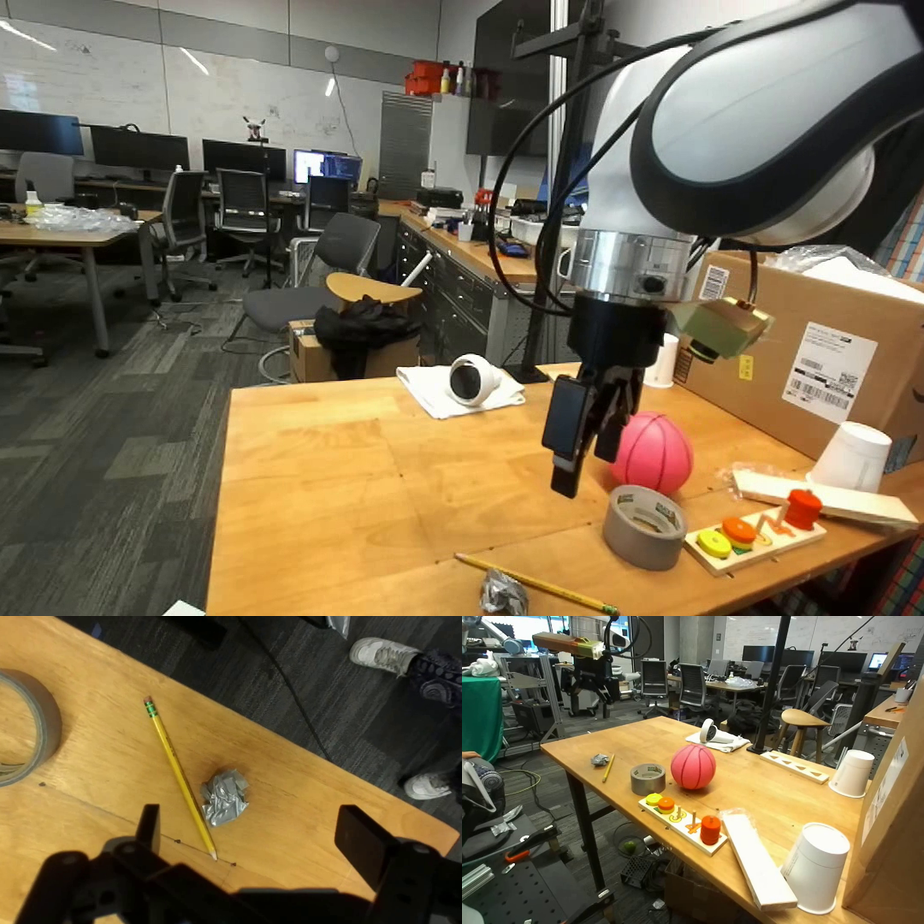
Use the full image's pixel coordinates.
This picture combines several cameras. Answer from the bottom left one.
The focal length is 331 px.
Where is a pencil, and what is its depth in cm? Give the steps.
Pixel: (182, 779)
Opposite edges: (147, 697), (216, 859)
Apparent size = √((216 − 147)² + (859 − 697)²) = 176 px
Physical size ≈ 18.1 cm
Depth = focal length × physical size / apparent size = 331 × 18.1 / 176 = 34.0 cm
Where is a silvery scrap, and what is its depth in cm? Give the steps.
Pixel: (226, 797)
Opposite edges: (216, 774), (233, 819)
Apparent size = √((233 − 216)² + (819 − 774)²) = 48 px
Physical size ≈ 4.7 cm
Depth = focal length × physical size / apparent size = 331 × 4.7 / 48 = 32.4 cm
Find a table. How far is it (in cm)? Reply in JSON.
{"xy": [90, 750], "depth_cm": 31.2}
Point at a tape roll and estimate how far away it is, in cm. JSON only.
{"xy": [49, 714], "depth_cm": 27.0}
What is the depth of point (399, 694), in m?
1.280
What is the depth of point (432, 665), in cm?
107.8
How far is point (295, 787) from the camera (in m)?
0.347
